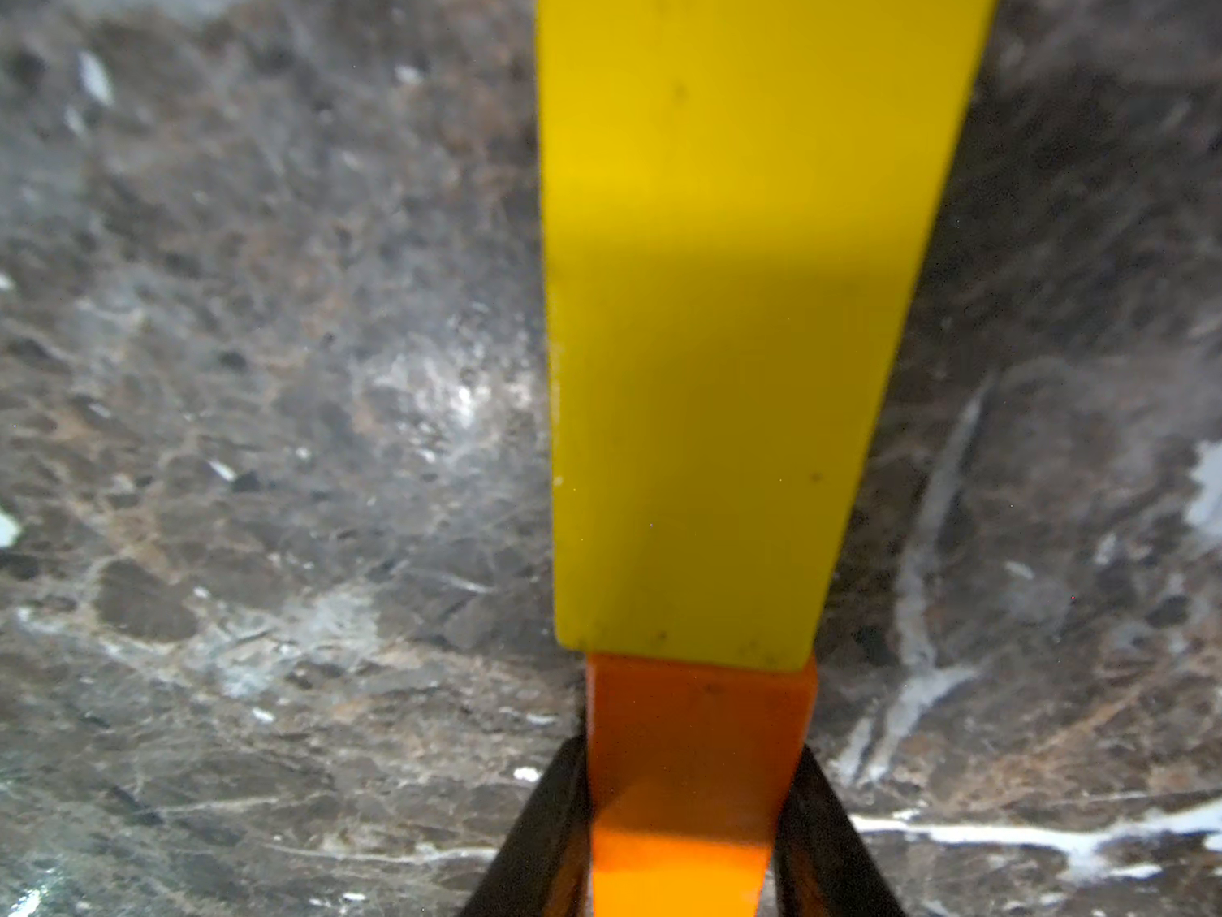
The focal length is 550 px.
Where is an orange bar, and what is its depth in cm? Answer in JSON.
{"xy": [695, 732], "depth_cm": 7.1}
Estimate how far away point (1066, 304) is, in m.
0.06
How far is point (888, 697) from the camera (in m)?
0.09
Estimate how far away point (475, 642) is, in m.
0.09
